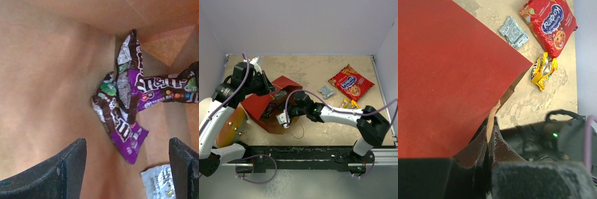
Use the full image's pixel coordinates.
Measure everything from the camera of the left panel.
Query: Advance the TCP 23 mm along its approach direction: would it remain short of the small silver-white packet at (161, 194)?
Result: yes
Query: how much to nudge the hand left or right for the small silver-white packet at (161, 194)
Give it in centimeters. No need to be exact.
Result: right 5
